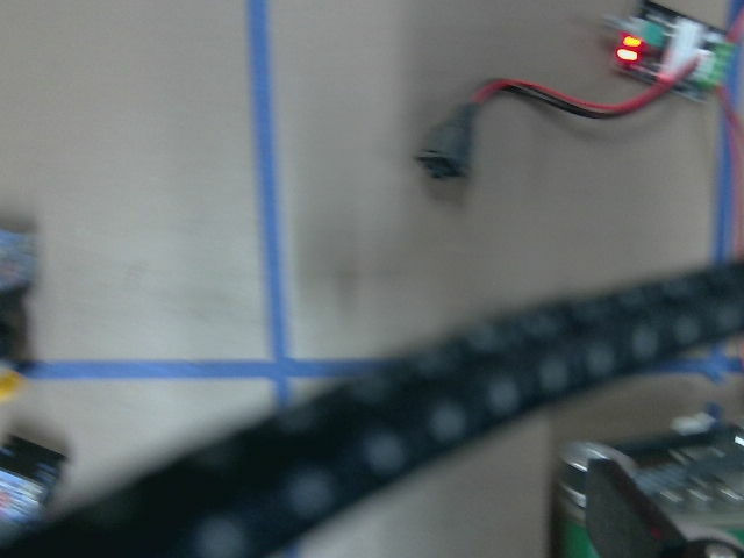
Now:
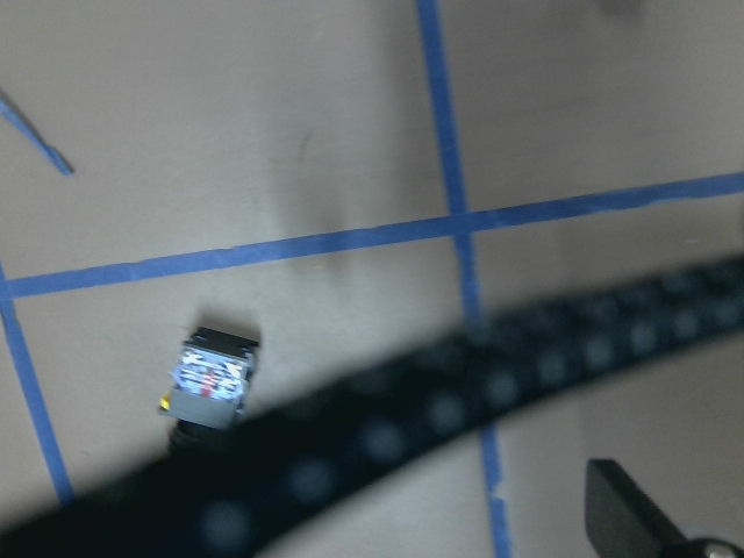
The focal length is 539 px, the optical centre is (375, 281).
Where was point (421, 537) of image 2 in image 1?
out of view
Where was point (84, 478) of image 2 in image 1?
out of view
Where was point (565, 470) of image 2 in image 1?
out of view
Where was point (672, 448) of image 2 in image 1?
out of view
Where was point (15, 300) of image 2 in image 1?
out of view
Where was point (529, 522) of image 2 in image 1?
out of view
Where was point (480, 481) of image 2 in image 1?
out of view
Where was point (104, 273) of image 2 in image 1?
out of view
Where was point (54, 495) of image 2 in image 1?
out of view
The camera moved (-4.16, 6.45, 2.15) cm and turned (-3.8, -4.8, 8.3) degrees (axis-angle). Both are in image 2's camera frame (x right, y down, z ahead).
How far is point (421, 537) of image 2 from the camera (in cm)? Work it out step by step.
In image 1: out of view, so can't triangulate
Depth by eye ≈ 31.5 cm
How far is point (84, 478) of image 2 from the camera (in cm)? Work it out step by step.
In image 1: out of view, so can't triangulate
Depth by eye ≈ 30.7 cm
